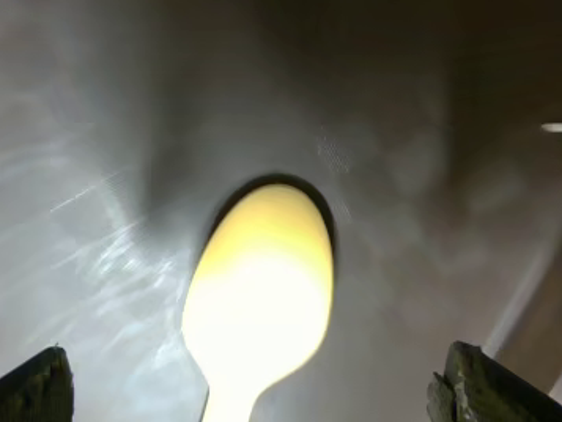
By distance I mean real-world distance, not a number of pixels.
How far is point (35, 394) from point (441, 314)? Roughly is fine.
~97 mm
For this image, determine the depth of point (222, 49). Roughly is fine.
~105 mm
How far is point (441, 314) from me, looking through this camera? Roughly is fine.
~133 mm
